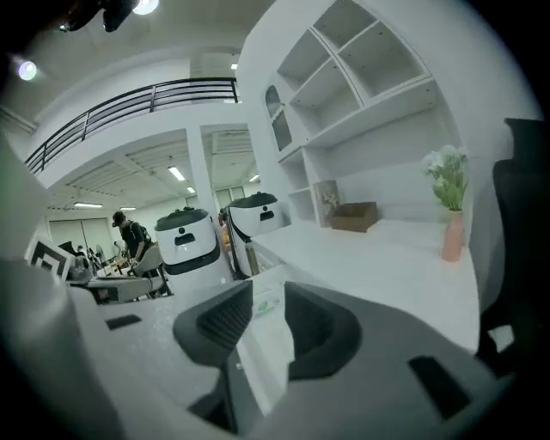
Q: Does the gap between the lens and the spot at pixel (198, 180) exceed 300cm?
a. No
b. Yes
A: a
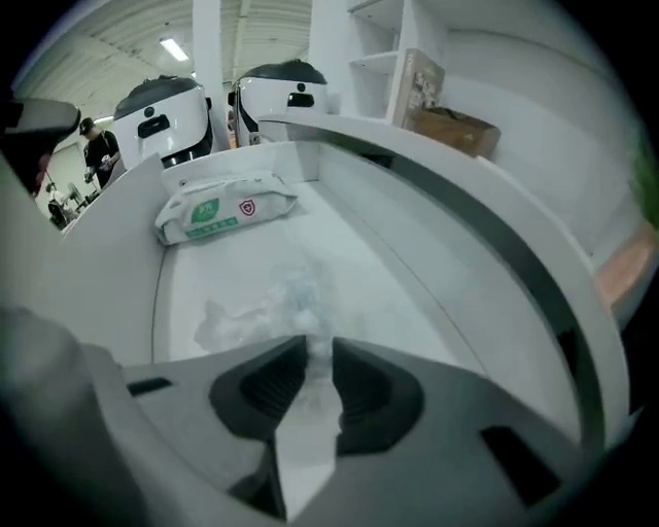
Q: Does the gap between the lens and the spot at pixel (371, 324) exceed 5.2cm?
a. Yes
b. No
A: a
